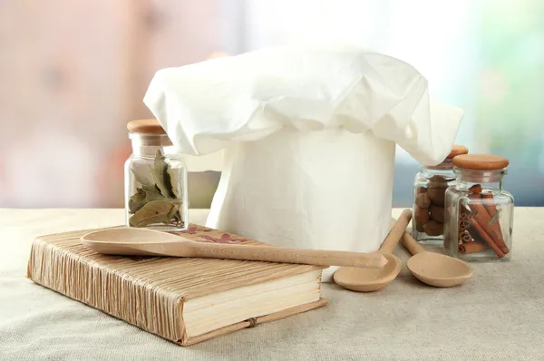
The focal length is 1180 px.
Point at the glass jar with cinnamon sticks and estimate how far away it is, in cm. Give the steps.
Location: (479, 209)
Opposite edges: (479, 154), (479, 259)
Size in the image = 259 - 154 = 105 px
True size ~ 10.6 cm
Distance from the camera = focal length * true size / size in the image = 1180 * 10.6 / 105 = 119.1 cm
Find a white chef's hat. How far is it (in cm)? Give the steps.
Location: (305, 137)
Opposite edges: (144, 102), (446, 153)
Size in the image = sqrt((446 - 144)**2 + (153 - 102)**2) = 306 px
True size ~ 28.8 cm
Distance from the camera = focal length * true size / size in the image = 1180 * 28.8 / 306 = 111.1 cm
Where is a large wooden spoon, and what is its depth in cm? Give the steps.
Location: (217, 249)
Opposite edges: (81, 239), (385, 263)
Size in the image = sqrt((385 - 81)**2 + (263 - 239)**2) = 305 px
True size ~ 26.7 cm
Distance from the camera = focal length * true size / size in the image = 1180 * 26.7 / 305 = 103.3 cm
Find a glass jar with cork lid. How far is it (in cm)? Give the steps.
Location: (154, 180)
Opposite edges: (145, 120), (162, 229)
Size in the image = sqrt((162 - 145)**2 + (229 - 120)**2) = 110 px
True size ~ 11.0 cm
Distance from the camera = focal length * true size / size in the image = 1180 * 11.0 / 110 = 118.0 cm
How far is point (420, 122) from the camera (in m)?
1.127
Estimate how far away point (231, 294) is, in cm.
96.9
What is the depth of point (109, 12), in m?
1.582
